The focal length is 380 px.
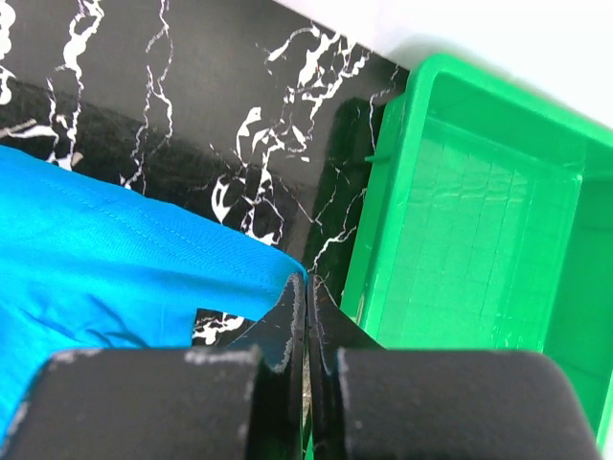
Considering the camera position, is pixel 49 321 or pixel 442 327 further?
pixel 442 327

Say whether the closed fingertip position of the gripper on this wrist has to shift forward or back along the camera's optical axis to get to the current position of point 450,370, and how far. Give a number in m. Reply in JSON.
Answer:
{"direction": "back", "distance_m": 0.116}

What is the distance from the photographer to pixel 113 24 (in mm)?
214

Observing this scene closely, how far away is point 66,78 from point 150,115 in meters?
0.047

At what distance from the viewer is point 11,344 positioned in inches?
8.15

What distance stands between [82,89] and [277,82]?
116mm

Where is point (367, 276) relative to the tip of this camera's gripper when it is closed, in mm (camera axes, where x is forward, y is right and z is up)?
(73, 35, -6)

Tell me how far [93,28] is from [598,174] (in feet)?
1.332

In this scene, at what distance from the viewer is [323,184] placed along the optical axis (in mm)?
267

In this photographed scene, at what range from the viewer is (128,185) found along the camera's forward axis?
225 millimetres

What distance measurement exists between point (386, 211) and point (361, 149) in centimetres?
7.5

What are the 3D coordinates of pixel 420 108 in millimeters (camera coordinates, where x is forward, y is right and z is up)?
(218, 64, 73)

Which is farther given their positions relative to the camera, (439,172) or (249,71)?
(439,172)

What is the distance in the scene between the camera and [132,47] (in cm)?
21.9

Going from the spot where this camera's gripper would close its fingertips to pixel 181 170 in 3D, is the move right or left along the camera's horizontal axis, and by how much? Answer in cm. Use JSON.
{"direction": "left", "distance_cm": 7.9}

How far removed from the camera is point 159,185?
0.757 feet

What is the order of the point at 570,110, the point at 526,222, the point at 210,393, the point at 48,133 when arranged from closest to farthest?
the point at 210,393 → the point at 48,133 → the point at 570,110 → the point at 526,222

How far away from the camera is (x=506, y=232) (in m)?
0.325

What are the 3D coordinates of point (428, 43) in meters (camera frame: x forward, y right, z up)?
(0.242, 0.077, 0.124)

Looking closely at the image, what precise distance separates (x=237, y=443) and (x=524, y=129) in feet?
1.023

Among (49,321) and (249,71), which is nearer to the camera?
(49,321)

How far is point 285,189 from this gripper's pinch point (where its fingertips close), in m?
0.121

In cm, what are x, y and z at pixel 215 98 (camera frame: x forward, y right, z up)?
(23.7, -6.0, 8.6)

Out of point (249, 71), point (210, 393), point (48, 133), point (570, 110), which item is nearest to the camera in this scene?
point (210, 393)

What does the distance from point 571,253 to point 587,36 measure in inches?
8.50

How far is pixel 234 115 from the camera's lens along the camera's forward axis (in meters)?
0.242

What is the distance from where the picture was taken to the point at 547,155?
31.7 cm
